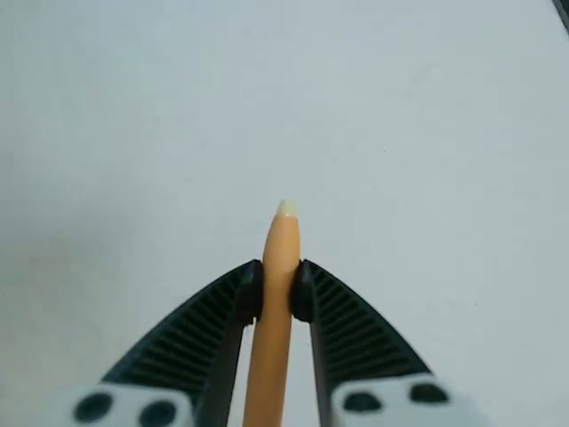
[request] What depth would a depth sensor at the camera report for point (271,128)? [centimetres] Leave out the unit.
[reply] 29.6
[request] From point (71,30), how far is point (70,285)? [centimetres] Leave out the unit.
[reply] 17.7
[request] Camera-to-point (70,285) range? [centimetres] Leave out the unit.
[reply] 26.8
[request] Depth to point (67,238), please. [centimetres] Leave out the unit.
[reply] 27.0
